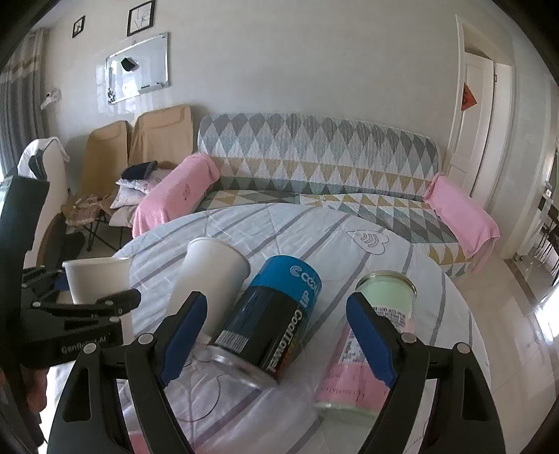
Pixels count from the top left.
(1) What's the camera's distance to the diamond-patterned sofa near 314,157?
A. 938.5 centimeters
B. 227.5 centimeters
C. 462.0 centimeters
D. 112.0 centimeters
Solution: D
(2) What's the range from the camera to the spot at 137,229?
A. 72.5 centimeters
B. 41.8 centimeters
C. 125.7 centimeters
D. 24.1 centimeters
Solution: A
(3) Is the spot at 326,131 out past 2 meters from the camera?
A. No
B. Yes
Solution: A
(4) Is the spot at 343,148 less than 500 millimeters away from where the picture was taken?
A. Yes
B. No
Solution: B
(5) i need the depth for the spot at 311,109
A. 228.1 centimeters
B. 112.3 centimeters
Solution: B
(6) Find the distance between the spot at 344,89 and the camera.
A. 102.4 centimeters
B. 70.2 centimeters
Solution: A
